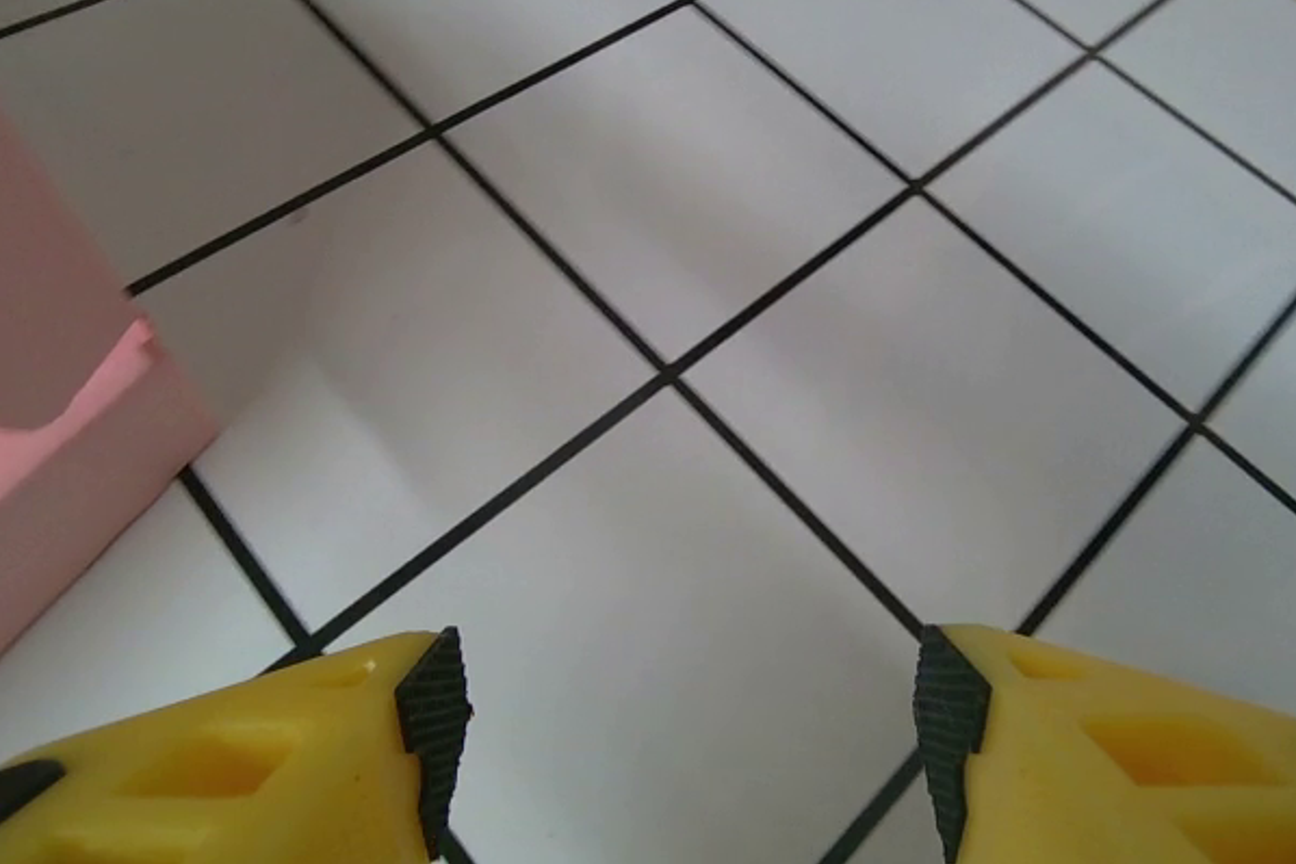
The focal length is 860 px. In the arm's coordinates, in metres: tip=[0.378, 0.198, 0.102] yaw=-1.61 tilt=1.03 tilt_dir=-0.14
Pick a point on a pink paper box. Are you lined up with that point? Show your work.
Pink paper box: at (94, 419)
Where the gripper would land, going straight down: (621, 774)
Gap right in the picture ≈ -0.099 m
Gap up in the picture ≈ 0.053 m
Picture right, in the arm's axes = (cos(yaw), sin(yaw)) = (cos(-1.61), sin(-1.61)) = (-0.039, -0.999)
Picture up, in the arm's axes = (-sin(yaw), cos(yaw)) = (0.999, -0.039)
Move = gap right × picture right + gap up × picture up = -0.099 × (-0.039, -0.999) + 0.053 × (0.999, -0.039) = (0.057, 0.097) m
Goal = tip + move = (0.378, 0.198) + (0.057, 0.097) = (0.435, 0.295) m
Length of the move = √(0.057² + 0.097²) = 0.113 m
Lined up (within 0.02 m)? 0.113 ≥ 0.02, so no
